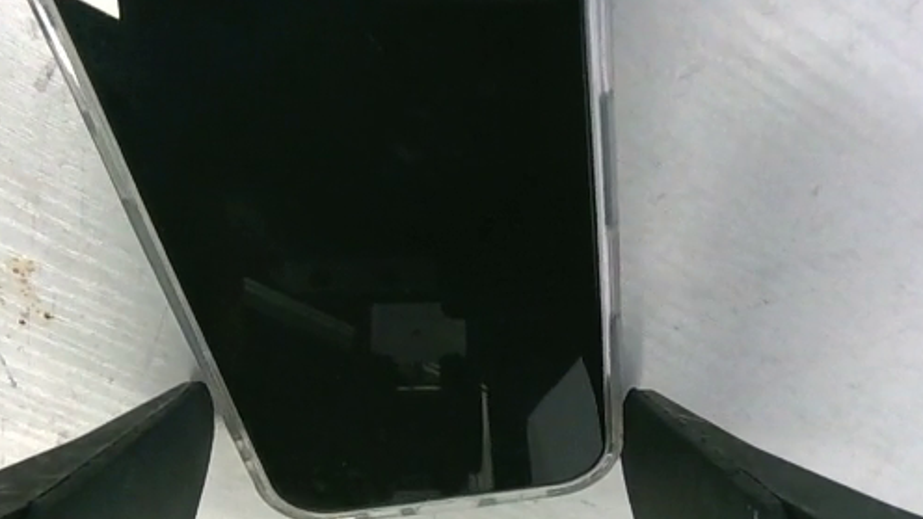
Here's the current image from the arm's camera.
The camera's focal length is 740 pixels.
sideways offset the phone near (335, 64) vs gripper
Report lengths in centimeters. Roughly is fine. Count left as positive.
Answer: 1
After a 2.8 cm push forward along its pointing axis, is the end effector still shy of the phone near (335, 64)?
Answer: No
